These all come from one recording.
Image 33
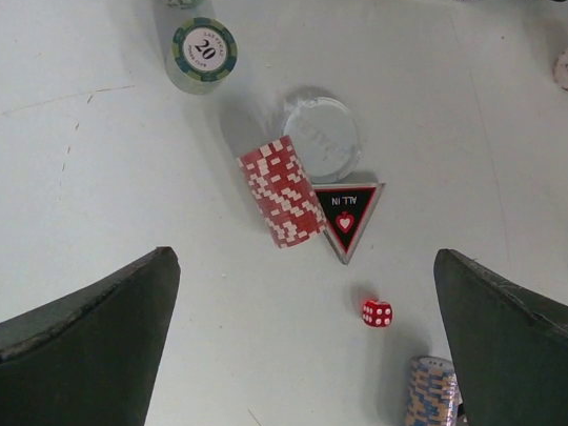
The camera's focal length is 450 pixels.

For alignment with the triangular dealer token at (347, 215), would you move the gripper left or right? right
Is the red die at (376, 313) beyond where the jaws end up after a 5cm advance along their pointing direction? yes
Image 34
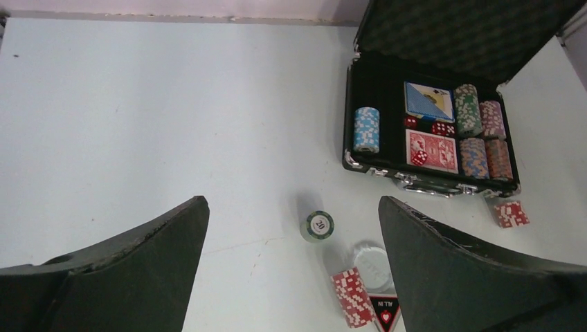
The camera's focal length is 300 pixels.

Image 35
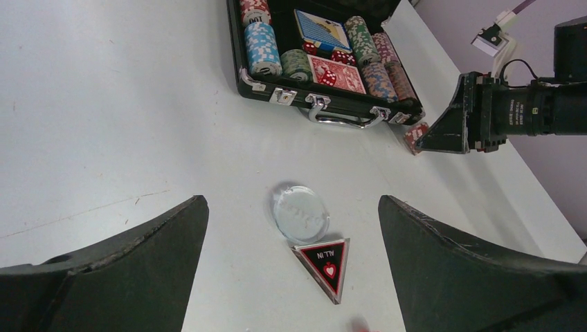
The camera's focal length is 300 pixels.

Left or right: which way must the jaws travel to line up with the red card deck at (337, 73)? right
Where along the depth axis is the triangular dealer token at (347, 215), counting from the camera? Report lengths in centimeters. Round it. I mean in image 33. 34cm
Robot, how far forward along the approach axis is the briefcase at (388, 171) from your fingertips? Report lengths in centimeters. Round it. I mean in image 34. 20cm
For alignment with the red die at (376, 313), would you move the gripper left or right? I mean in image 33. right
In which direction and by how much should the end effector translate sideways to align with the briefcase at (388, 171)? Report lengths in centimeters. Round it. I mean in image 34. right by 14cm
